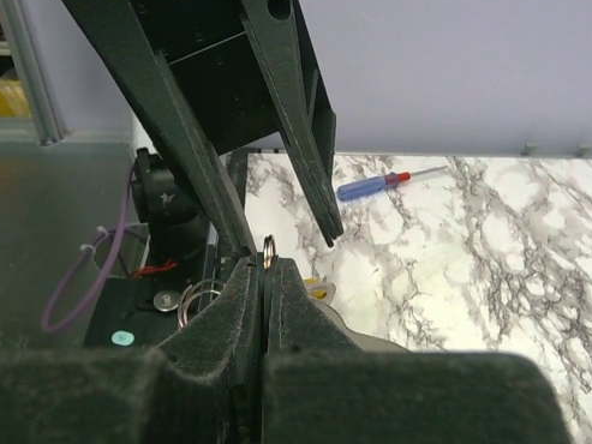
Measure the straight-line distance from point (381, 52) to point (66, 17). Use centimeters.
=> Roughly 47.4 centimeters
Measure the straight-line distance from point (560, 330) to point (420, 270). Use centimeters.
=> Roughly 16.3 centimeters
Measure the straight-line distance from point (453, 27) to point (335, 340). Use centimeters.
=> Roughly 74.2 centimeters
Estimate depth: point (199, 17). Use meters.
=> Roughly 0.176 meters
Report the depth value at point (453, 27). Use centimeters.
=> Roughly 70.9 centimeters
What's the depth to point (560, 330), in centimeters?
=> Roughly 52.3 centimeters
